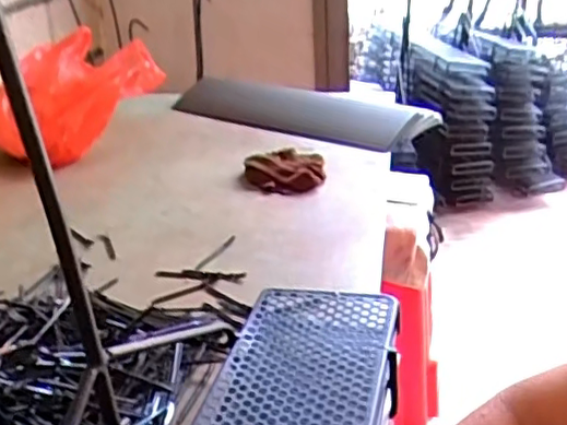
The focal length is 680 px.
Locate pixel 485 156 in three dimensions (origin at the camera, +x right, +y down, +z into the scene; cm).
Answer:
(62.8, -17.3, 211.8)

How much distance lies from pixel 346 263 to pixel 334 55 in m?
0.850

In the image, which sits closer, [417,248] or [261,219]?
[261,219]

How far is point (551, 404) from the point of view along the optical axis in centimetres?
31.1

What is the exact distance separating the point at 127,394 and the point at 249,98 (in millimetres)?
748

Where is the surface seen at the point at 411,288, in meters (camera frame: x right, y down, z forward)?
(0.230, 0.138, 1.227)

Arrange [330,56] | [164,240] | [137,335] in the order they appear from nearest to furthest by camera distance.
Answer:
[137,335]
[164,240]
[330,56]

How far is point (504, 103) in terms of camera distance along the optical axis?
206.2 cm

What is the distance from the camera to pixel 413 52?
5.764 ft

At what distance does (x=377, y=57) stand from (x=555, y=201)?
76.5cm

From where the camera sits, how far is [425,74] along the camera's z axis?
187.3cm

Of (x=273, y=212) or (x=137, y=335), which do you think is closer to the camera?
(x=137, y=335)

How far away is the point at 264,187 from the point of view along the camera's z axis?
1095 mm

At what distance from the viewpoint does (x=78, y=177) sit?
1138mm

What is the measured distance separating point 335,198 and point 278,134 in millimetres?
207

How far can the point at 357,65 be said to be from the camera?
7.517 feet

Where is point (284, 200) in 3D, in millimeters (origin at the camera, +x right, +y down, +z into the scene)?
(2, -19, 1065)

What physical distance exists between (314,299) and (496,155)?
1608 millimetres

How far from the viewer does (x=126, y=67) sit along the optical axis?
1.221 m

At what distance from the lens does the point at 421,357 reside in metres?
1.319

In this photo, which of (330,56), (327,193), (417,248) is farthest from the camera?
(330,56)

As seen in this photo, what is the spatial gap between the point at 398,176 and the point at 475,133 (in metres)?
0.874

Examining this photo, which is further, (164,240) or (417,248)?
(417,248)
